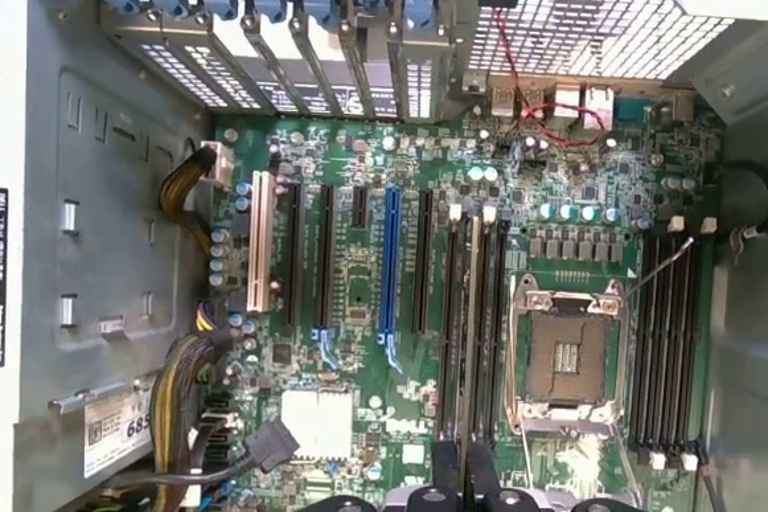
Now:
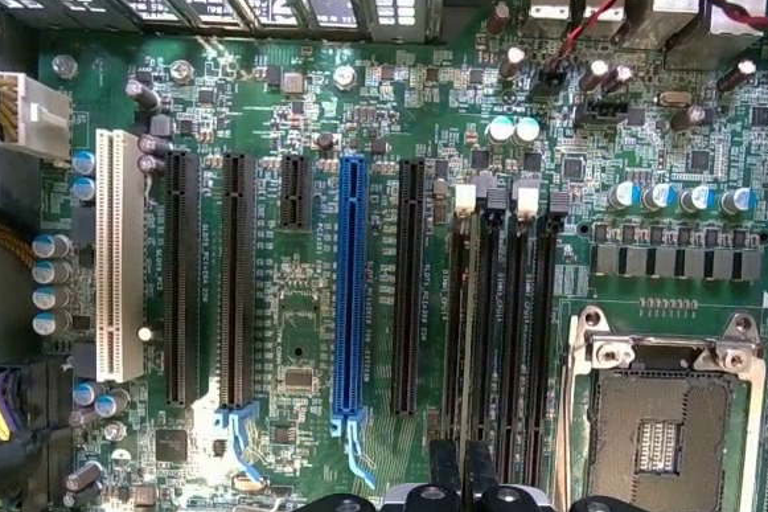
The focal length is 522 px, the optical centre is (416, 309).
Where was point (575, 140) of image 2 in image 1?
[519, 180]
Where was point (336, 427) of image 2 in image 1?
[381, 339]
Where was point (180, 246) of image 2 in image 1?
[295, 236]
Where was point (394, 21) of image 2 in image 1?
[418, 113]
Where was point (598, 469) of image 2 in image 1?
[531, 370]
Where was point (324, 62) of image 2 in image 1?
[377, 134]
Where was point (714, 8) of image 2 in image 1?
[586, 115]
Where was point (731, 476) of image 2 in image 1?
[609, 376]
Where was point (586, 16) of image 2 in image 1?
[522, 114]
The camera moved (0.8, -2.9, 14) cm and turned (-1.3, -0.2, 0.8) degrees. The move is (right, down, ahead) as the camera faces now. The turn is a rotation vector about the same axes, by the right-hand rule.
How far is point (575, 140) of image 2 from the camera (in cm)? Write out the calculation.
Same point in image 1: (519, 180)
Lens distortion: small
Without the rotation = (519, 180) rotated by (1.3, 0.2, -0.8) degrees = (520, 166)
Disparity in x = 520 − 575 = -55 px
Pixels from centre = 520 − 416 = 104 px
Depth = (focal length × move right − pixels from centre × move ahead) / disparity = (522 × 0.8 − 104 × 14) / (-55) = (417.6 − 1456) / (-55) = -1038.4 / (-55) = 18.9 cm
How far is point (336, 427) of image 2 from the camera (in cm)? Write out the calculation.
Same point in image 1: (381, 339)
Lens distortion: small
Without the rotation = (381, 339) rotated by (1.3, 0.2, -0.8) degrees = (383, 328)
Disparity in y = 328 − 427 = -99 px
Pixels from centre = 328 − 309 = 19 px
Depth = (focal length × move down − pixels from centre × move ahead) / disparity = (522 × (-2.9) − 19 × 14) / (-99) = (-1513.8 − 266) / (-99) = -1779.8 / (-99) = 18.0 cm
